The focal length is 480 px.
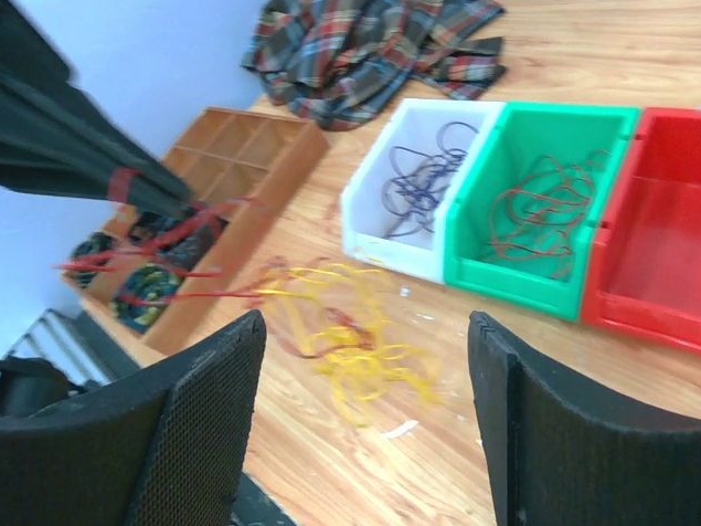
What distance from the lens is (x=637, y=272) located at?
0.378 metres

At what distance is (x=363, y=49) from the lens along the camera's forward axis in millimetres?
686

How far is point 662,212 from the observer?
394mm

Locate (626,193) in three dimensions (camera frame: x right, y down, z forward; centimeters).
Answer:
(21.0, -5.3, 34.4)

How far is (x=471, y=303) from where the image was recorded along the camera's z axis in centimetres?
43.7

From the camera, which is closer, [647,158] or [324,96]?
[647,158]

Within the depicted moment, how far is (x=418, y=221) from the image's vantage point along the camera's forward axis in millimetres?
515

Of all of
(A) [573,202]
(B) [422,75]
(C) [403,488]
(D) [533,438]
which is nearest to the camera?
(D) [533,438]

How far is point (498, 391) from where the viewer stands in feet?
0.346

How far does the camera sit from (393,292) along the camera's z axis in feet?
1.591

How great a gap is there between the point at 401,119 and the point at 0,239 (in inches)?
22.92

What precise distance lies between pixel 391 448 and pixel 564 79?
454 mm

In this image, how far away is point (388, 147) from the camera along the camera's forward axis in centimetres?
50.3

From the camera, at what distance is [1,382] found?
0.435m

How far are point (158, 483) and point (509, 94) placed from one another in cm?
58.9

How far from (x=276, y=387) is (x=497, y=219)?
27.8cm

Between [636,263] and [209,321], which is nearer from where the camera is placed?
[636,263]

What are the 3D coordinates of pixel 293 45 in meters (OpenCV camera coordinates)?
(-0.089, -0.341, 0.752)

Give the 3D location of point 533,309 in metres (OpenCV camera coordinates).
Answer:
(0.161, 0.041, 0.405)

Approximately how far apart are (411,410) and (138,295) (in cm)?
37.2

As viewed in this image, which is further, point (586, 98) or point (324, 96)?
point (324, 96)

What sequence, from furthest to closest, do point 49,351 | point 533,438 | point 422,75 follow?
point 49,351
point 422,75
point 533,438

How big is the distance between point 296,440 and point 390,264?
0.187 metres
